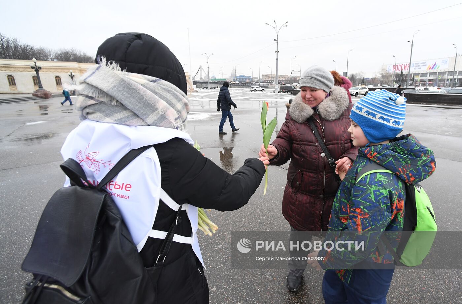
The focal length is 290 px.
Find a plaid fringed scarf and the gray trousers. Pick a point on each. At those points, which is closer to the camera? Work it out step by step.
Plaid fringed scarf: pixel (130, 98), depth ≈ 88.6 cm
Gray trousers: pixel (299, 253), depth ≈ 177.3 cm
Compare the depths: 88.6 < 177.3
Closer to the camera: plaid fringed scarf
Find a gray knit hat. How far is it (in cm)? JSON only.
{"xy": [317, 78], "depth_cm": 162.2}
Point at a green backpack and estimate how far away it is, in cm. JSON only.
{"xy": [412, 224], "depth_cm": 111.2}
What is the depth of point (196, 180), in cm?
93.7
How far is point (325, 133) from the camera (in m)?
1.57
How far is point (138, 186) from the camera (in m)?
0.88
